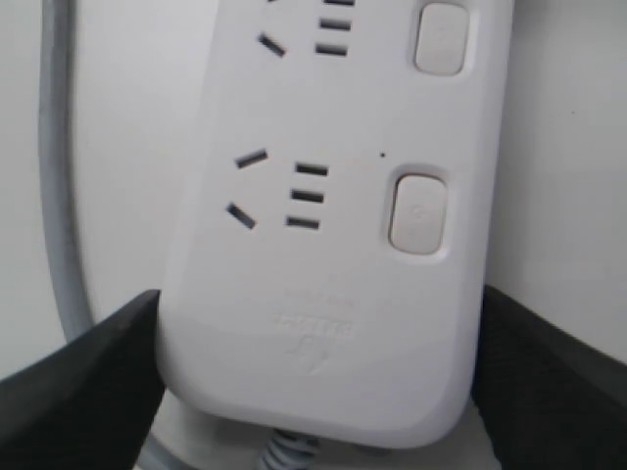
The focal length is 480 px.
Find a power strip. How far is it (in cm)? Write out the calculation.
Pixel: (333, 255)
Endpoints: (189, 196), (488, 228)
Apparent size = sqrt((488 - 189)^2 + (228 - 196)^2) = 301 px
Actual size: about 6.6 cm
Distance = focal length * actual size / apparent size = 480 * 6.6 / 301 = 10.5 cm
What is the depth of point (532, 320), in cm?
9.6
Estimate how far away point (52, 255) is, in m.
0.146
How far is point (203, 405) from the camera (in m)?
0.102
